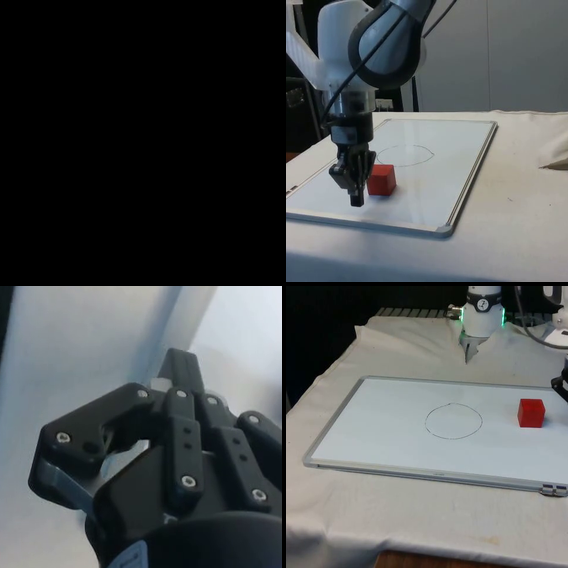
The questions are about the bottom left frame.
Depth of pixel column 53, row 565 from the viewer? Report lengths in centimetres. about 43.2 cm
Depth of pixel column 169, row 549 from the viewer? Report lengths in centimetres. about 11.4 cm
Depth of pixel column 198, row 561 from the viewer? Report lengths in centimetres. about 10.8 cm
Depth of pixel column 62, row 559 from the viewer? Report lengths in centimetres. about 42.6 cm
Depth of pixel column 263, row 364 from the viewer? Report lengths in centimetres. about 30.2 cm
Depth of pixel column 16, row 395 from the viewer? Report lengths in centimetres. about 33.3 cm
